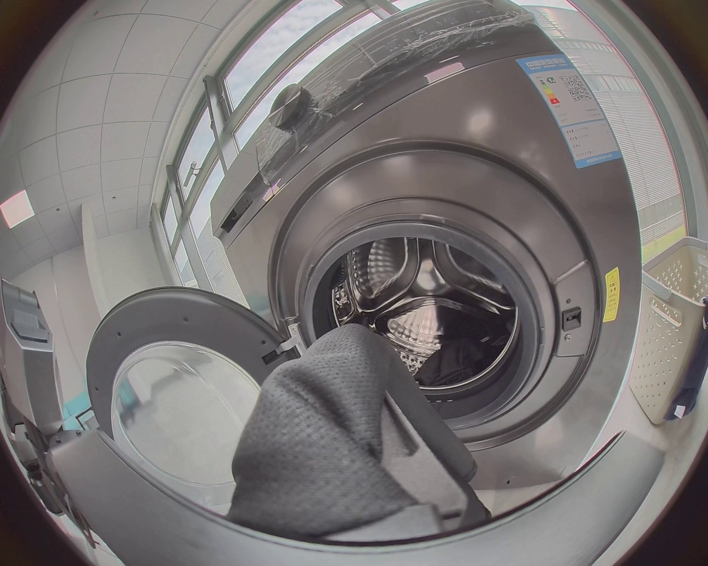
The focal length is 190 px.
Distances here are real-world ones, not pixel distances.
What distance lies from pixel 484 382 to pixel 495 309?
0.240 meters

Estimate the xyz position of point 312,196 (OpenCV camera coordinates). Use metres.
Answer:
(-0.050, -0.103, 0.214)

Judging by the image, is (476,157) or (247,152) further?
(247,152)

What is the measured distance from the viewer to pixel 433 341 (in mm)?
508

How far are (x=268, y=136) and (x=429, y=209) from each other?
232 millimetres

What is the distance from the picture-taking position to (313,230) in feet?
0.771

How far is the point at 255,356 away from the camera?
275 mm

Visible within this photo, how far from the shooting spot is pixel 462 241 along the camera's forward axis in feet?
0.518

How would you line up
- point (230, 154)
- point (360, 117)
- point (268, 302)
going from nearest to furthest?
point (360, 117) < point (268, 302) < point (230, 154)

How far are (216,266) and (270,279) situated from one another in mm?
2124

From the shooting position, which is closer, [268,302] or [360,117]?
[360,117]

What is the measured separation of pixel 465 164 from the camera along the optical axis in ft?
0.440

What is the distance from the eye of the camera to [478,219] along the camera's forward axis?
5.85 inches

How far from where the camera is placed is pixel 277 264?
0.286 m

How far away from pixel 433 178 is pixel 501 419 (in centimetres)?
32.0

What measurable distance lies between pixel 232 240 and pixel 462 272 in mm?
498

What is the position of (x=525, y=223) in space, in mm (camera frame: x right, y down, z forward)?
(148, -52, 127)

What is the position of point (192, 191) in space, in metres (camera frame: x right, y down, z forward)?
(-1.891, -1.066, 1.681)

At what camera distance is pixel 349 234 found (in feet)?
0.690

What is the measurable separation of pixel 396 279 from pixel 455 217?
350 millimetres

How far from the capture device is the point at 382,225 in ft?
0.617

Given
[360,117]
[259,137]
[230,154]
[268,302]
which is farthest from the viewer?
[230,154]

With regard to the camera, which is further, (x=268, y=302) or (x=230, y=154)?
(x=230, y=154)
